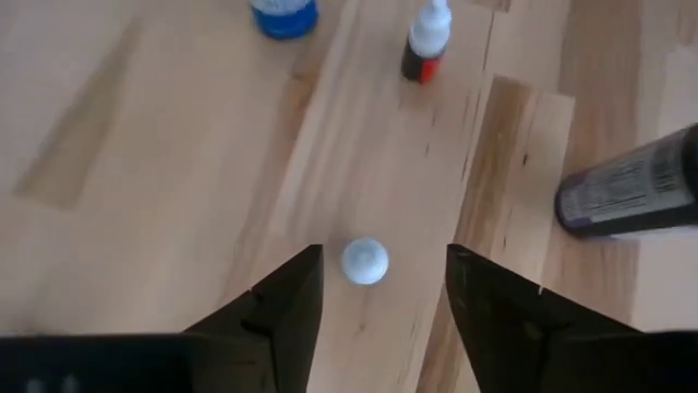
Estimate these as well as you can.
### how far ahead of the gripper tips is the small bottle near (430, 31) along its axis
[cm] Reply in plain English.
Measured along the approach axis, the fingertips are short of the small bottle near (430, 31) by 6.9 centimeters.

### Tell me the sideways offset of the small bottle near (430, 31) relative to the end effector. [cm] Reply in plain English.
The horizontal offset in the image from the tool tip to the small bottle near (430, 31) is 2.1 centimeters right.

### Given the wrist camera frame, should the end effector be moved up or down to point directly at the small bottle near (430, 31)? Reply in plain English.
Going by the hand-eye camera, the hand must shift toward the small bottle near (430, 31) up.

